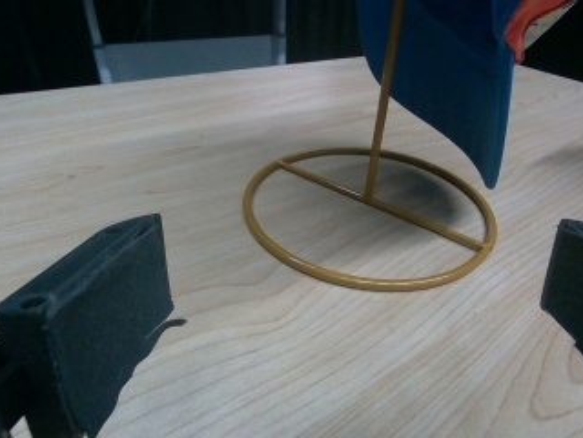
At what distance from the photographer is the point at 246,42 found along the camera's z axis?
1779 millimetres

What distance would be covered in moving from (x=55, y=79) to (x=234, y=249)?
1656 mm

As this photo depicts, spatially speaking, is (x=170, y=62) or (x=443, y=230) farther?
(x=170, y=62)

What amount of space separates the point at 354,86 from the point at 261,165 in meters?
0.24

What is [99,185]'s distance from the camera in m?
0.27

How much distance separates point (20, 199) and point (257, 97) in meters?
0.25

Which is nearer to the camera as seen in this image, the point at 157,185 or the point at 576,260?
the point at 576,260

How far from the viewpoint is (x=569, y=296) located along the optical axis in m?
0.08

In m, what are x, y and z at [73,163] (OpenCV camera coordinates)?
(-0.156, -0.040, 0.295)

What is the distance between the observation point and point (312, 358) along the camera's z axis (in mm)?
161

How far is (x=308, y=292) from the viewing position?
19.3 cm

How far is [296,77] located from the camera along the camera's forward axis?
50.3 cm

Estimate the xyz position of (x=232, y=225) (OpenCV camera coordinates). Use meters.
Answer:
(-0.035, 0.004, 0.237)

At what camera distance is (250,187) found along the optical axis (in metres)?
0.27

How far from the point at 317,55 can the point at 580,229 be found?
2595 millimetres

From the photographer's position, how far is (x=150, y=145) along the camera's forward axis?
12.77 inches

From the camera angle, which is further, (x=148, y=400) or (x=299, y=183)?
(x=299, y=183)

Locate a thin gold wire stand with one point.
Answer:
(370, 219)
